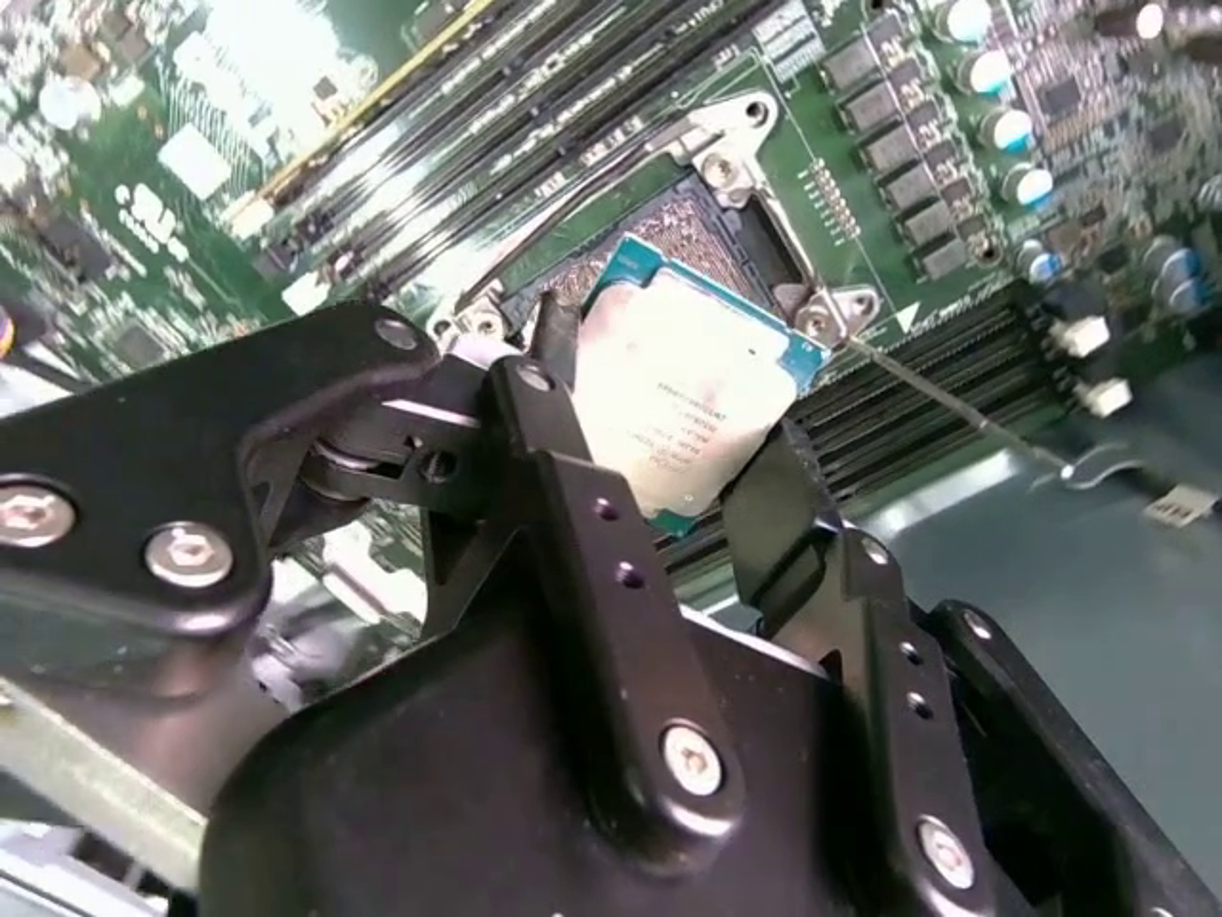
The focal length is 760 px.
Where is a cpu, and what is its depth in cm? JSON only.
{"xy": [678, 398], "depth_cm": 15.0}
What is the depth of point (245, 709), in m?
0.07
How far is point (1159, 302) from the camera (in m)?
0.19
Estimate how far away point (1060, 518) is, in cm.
19.6
